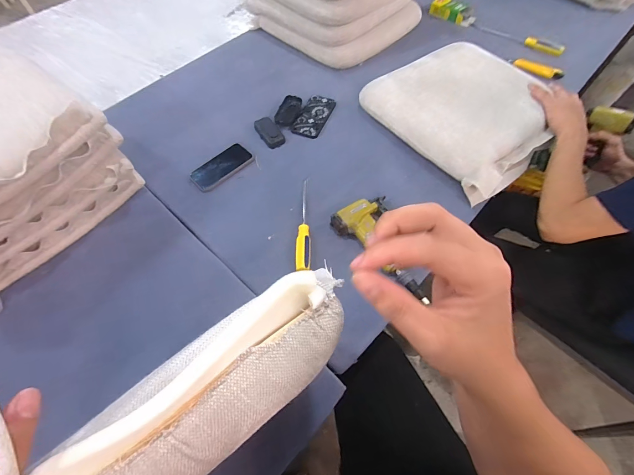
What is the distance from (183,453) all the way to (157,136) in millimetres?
878

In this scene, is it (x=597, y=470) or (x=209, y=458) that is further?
(x=597, y=470)

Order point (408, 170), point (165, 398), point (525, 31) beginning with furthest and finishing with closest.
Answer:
point (525, 31), point (408, 170), point (165, 398)

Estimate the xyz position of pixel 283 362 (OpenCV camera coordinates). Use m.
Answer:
(-0.023, 0.085, 0.213)

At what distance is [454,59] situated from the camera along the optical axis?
971mm

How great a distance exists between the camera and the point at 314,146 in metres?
0.868

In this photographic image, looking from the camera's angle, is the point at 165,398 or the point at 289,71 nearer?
the point at 165,398

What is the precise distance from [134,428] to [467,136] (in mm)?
853

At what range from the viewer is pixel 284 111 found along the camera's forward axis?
2.995ft

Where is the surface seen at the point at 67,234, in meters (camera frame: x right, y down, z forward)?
(-0.560, -0.007, 0.676)

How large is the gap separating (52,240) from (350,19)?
988 mm

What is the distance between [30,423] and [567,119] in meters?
1.096

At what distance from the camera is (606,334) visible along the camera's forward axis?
2.911 ft

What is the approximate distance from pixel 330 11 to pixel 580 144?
73.9cm

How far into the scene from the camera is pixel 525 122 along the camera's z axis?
0.844 m

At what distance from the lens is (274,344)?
215mm

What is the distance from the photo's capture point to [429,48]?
112.0cm

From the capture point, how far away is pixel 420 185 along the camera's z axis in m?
0.766

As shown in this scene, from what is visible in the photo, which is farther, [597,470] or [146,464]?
[597,470]

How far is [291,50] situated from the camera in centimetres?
110.3

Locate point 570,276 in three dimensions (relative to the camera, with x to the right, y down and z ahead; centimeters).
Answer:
(70.2, 10.7, 91.5)

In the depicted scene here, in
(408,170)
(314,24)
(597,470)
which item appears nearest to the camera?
(597,470)

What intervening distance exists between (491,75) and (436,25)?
1.374 feet
